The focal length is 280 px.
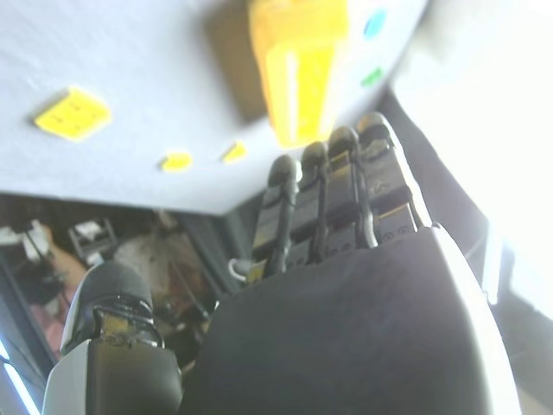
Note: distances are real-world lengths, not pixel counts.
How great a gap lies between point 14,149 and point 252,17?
0.726ft

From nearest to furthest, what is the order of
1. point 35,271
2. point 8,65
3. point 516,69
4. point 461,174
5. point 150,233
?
point 8,65 < point 516,69 < point 461,174 < point 35,271 < point 150,233

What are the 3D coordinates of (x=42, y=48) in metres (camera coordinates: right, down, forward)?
(-0.160, -0.109, 0.174)

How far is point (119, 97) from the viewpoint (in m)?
0.245

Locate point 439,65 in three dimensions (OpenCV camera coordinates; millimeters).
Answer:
(246, -266, 485)

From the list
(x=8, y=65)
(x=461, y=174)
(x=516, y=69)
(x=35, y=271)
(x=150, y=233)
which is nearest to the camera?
(x=8, y=65)

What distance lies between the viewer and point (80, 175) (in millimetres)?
309

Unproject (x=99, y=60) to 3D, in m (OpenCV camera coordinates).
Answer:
(-0.143, -0.117, 0.204)

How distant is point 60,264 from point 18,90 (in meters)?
0.891

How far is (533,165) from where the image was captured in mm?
468

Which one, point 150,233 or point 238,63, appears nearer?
point 238,63

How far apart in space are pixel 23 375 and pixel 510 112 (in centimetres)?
78.1

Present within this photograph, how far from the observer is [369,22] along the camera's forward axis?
356 millimetres

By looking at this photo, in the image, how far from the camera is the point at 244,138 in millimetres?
462

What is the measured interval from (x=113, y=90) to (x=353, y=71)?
361 mm

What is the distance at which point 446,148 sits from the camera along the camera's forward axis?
584mm

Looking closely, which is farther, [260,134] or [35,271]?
[35,271]

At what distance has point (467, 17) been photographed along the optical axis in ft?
1.300

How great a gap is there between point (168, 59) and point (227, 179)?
350 mm

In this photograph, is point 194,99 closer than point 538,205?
Yes

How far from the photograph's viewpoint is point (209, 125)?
36.8 centimetres

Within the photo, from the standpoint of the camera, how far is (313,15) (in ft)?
0.719

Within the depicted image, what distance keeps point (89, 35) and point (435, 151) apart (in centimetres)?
60.8
